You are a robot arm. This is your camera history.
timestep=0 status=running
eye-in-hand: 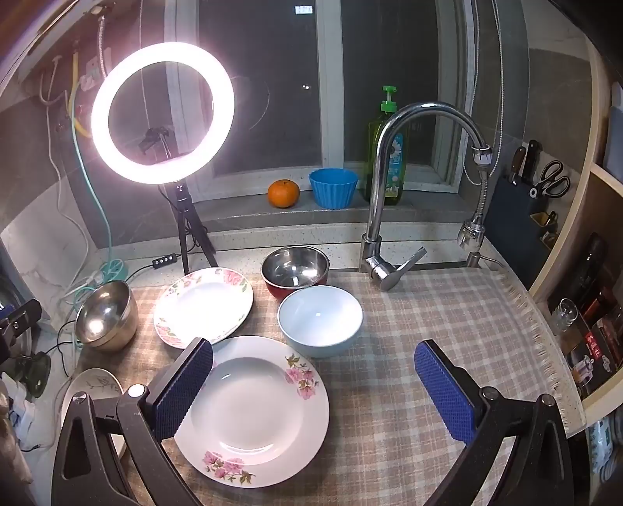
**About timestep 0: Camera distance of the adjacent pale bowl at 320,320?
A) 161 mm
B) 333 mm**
B) 333 mm

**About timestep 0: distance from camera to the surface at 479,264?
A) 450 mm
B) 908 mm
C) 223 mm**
A) 450 mm

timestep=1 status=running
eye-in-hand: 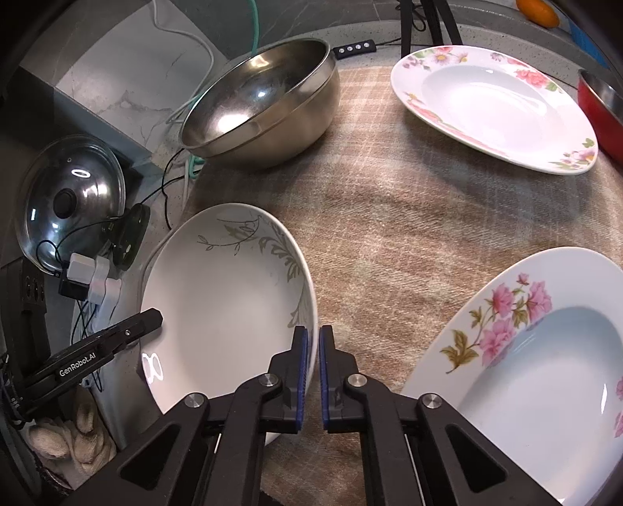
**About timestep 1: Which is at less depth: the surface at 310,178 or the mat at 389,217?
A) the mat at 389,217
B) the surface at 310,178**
A) the mat at 389,217

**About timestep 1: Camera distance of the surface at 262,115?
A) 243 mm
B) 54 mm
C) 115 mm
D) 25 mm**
C) 115 mm

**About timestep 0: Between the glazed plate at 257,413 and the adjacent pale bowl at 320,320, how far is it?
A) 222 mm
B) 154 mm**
B) 154 mm

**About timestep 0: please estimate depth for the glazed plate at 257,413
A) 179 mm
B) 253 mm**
B) 253 mm

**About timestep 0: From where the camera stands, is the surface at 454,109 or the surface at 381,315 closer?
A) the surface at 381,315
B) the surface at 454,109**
B) the surface at 454,109

